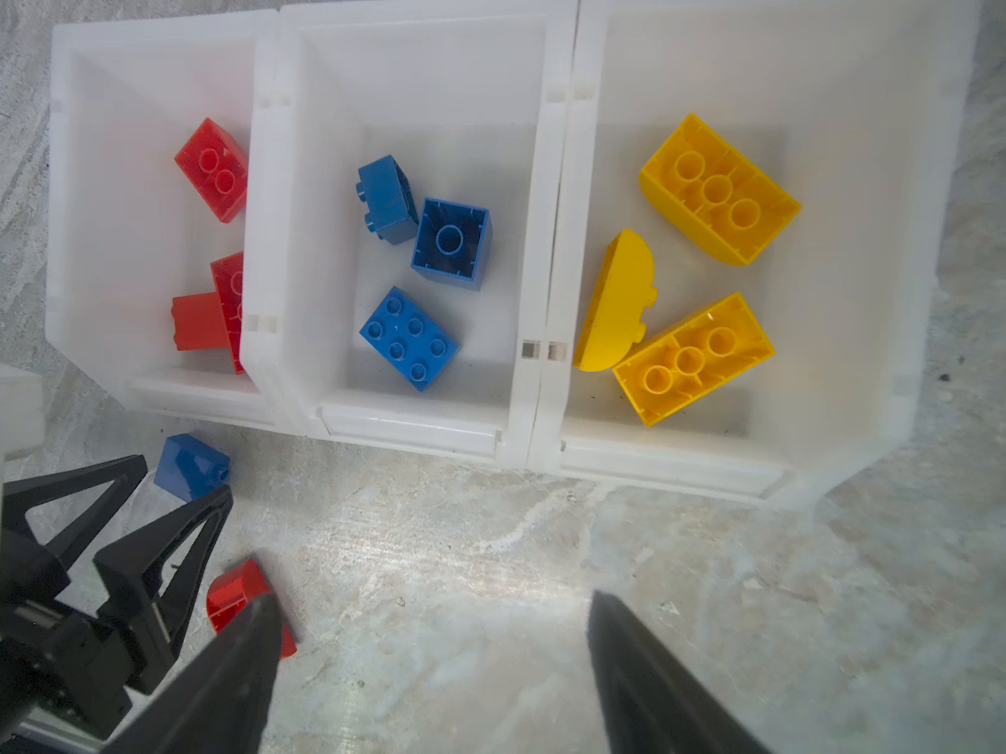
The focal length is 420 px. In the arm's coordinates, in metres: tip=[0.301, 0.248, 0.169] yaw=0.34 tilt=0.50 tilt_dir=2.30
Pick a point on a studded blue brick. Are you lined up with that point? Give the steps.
Studded blue brick: at (191, 472)
Spot straight below the gripper: (500, 468)
Gap right in the image ≈ -0.194 m
Gap up in the image ≈ -0.010 m
Image right, in the arm's axes = (cos(yaw), sin(yaw)) = (cos(0.34), sin(0.34)) = (0.943, 0.333)
Image up, in the arm's axes = (-sin(yaw), cos(yaw)) = (-0.333, 0.943)
Move = gap right * image right + gap up * image up = -0.194 * (0.943, 0.333) + (-0.010) * (-0.333, 0.943) = (-0.180, -0.074) m
Goal = tip + move = (0.301, 0.248) + (-0.180, -0.074) = (0.121, 0.174) m
Distance to move = sqrt((-0.180)^2 + (-0.074)^2) = 0.195 m
Lined up (within 0.02 m)? 0.195 >= 0.02, so no
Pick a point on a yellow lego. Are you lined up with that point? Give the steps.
Yellow lego: at (711, 192)
Spot straight below the gripper: (500, 468)
Gap right in the image ≈ 0.101 m
Gap up in the image ≈ 0.134 m
Image right, in the arm's axes = (cos(yaw), sin(yaw)) = (cos(0.34), sin(0.34)) = (0.943, 0.333)
Image up, in the arm's axes = (-sin(yaw), cos(yaw)) = (-0.333, 0.943)
Move = gap right * image right + gap up * image up = 0.101 * (0.943, 0.333) + 0.134 * (-0.333, 0.943) = (0.051, 0.160) m
Goal = tip + move = (0.301, 0.248) + (0.051, 0.160) = (0.352, 0.408) m
Distance to move = sqrt(0.051^2 + 0.160^2) = 0.168 m
Lined up (within 0.02 m)? 0.168 >= 0.02, so no
